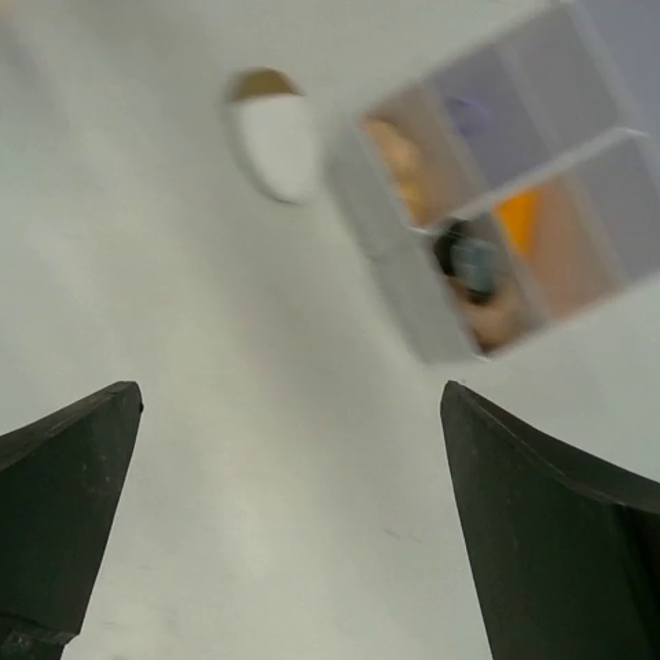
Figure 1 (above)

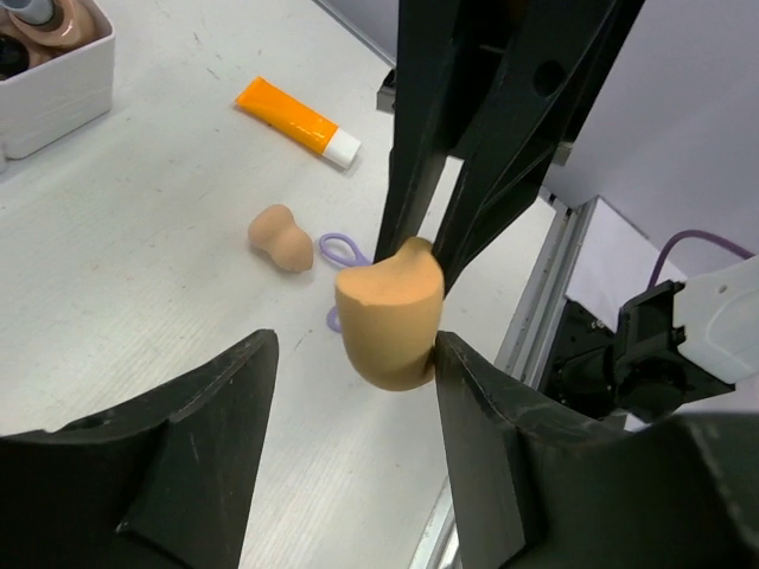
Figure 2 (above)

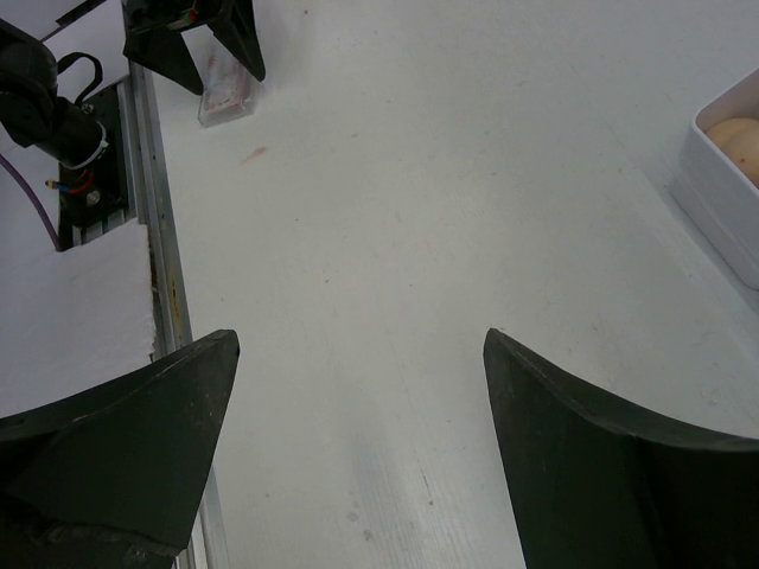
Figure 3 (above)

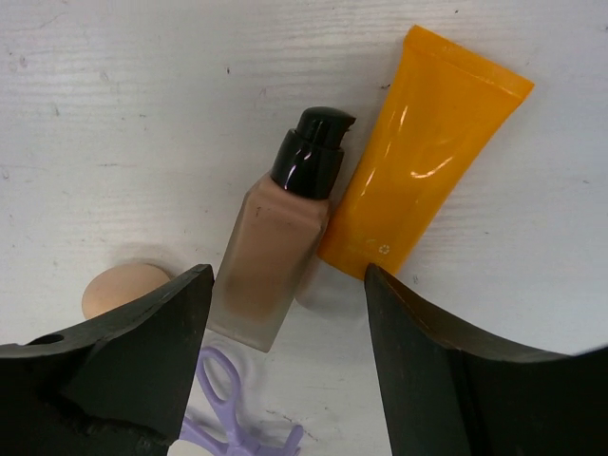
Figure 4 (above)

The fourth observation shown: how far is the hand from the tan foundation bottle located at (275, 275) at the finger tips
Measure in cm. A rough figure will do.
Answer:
I'd put it at 1 centimeter.
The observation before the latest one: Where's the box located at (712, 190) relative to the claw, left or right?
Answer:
For the box located at (712, 190), it's right.
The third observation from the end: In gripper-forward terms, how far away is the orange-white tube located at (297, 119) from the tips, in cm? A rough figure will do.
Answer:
About 31 centimeters, forward only.
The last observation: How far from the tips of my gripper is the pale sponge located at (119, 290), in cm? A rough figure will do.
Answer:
8 centimeters, roughly.
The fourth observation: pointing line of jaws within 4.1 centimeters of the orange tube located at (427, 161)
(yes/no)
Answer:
no
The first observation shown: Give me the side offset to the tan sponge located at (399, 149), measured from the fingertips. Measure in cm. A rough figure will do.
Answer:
Roughly 6 centimeters to the right for the tan sponge located at (399, 149).
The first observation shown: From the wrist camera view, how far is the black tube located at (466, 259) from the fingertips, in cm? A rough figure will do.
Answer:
My estimate: 20 centimeters.
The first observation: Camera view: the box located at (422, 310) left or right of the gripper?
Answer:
Confirmed: right.
